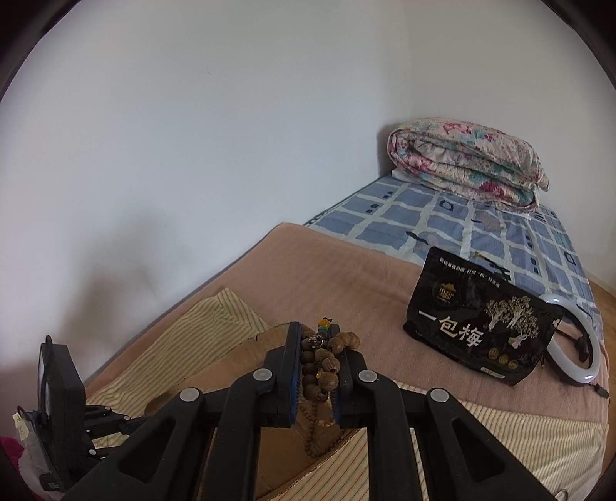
### quick check: the folded floral quilt at 466,162 or the point at 161,397 closer to cam?
point at 161,397

### Check whether the distance from the camera to the black snack bag at 477,320 is below 50 cm. (yes/no)
yes

### How far does the point at 382,187 lie from the point of view of this shot (cm)? Round it.
93

### How far from the black snack bag at 477,320 is the folded floral quilt at 466,162 (cm)? Round it.
80

### Which is at less depth: the point at 200,83 or the point at 220,226?
point at 200,83

### Of the point at 210,244 and the point at 208,384, which lies nearer to the camera?
point at 208,384

### depth of the point at 250,155
[cm] Round it.
47

